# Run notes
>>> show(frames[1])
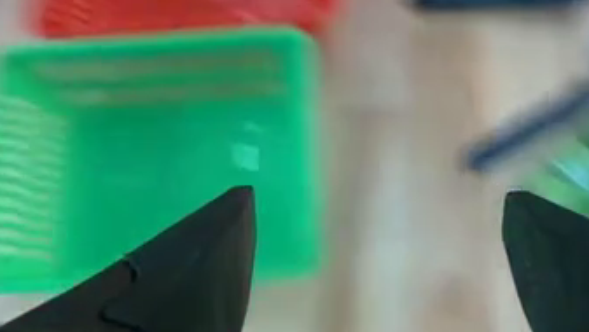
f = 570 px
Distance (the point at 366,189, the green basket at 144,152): 12.0 cm
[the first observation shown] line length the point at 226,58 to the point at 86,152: 9.7 cm
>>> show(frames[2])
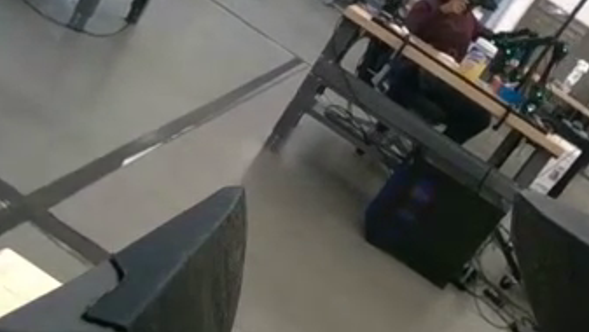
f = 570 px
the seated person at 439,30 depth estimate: 274.4 cm
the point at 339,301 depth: 210.2 cm
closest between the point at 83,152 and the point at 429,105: The point at 83,152
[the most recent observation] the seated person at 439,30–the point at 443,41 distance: 5.6 cm
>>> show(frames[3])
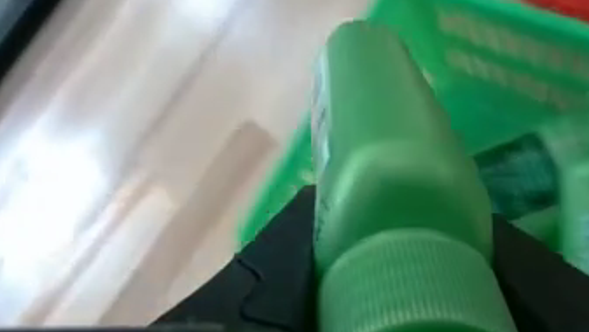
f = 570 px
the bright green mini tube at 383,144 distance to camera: 7.7 cm
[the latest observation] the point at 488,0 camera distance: 17.4 cm
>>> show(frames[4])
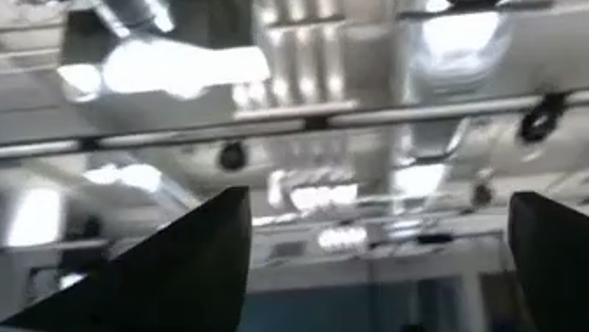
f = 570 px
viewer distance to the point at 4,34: 237.5 cm
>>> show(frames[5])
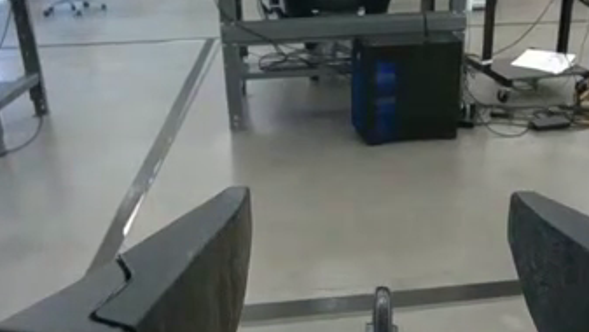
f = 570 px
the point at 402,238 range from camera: 195.7 cm
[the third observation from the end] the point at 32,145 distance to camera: 34.8 cm
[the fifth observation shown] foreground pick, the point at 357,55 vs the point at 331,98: The point at 357,55
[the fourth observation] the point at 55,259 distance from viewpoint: 433.0 cm
